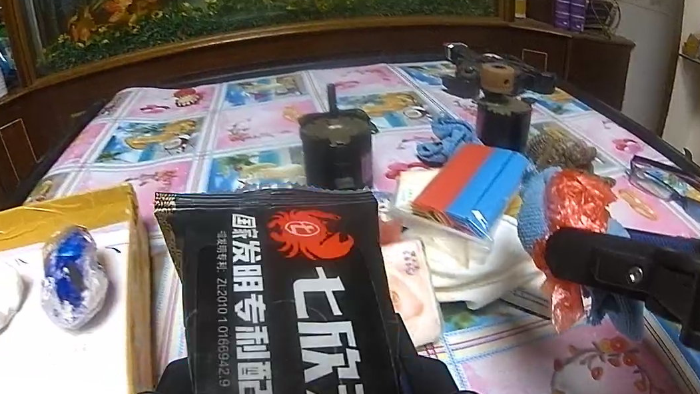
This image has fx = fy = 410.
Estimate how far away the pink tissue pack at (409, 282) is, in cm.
21.3
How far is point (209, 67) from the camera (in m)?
1.278
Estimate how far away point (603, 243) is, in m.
0.108
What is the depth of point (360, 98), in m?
0.553
